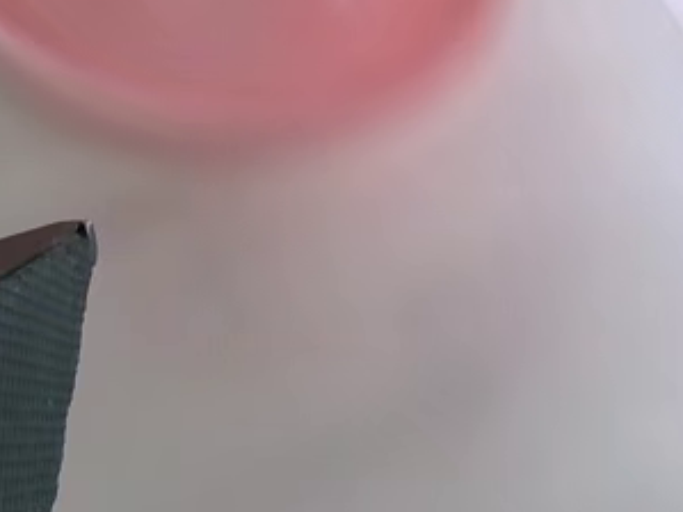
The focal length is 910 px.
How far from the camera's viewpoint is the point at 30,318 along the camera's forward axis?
0.270ft

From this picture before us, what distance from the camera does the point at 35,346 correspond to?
0.274 feet

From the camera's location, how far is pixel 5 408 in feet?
0.248

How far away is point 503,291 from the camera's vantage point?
0.220m

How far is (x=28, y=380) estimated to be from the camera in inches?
3.20

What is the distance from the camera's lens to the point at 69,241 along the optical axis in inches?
3.71

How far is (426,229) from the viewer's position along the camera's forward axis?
21.9 cm
